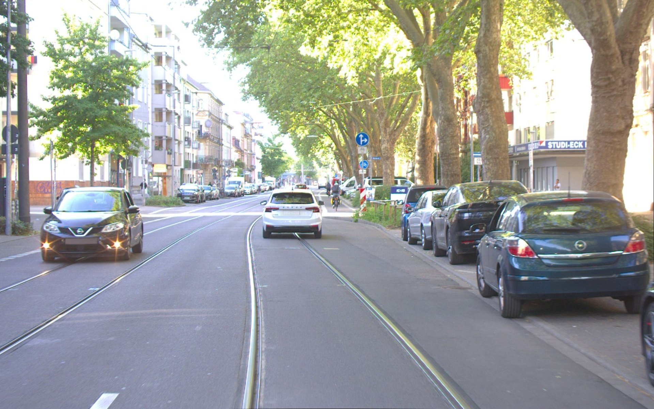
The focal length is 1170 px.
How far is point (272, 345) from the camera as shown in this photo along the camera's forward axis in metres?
11.4

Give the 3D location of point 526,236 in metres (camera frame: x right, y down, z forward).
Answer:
(2.26, 0.40, 13.12)

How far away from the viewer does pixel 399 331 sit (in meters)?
12.6

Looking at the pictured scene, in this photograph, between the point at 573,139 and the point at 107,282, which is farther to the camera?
the point at 573,139

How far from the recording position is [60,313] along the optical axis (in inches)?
562

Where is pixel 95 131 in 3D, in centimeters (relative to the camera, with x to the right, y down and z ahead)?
(-1186, -353, 6025)

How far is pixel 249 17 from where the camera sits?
43.7 metres

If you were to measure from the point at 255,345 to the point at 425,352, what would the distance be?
1.66 metres

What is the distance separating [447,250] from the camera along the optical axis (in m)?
25.2

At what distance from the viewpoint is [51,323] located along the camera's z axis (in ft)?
43.2

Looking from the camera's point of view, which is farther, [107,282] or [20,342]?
[107,282]

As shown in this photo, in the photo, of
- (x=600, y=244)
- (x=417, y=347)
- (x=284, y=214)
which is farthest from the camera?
(x=284, y=214)

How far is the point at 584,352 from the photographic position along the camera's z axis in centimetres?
1104

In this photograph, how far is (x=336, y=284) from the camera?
18.1 metres

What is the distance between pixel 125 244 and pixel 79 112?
37.0 m

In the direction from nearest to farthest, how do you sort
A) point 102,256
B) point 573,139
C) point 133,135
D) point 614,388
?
point 614,388, point 102,256, point 133,135, point 573,139

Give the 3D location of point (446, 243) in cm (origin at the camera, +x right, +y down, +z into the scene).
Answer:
(262, 93, 2519)

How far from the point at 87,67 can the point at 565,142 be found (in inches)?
1224

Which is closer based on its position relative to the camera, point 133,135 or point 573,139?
point 133,135

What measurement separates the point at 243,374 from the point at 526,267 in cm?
463

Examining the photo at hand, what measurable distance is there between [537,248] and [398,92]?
66.2m

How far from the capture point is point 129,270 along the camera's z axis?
69.7 ft

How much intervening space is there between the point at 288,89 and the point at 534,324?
6457 cm
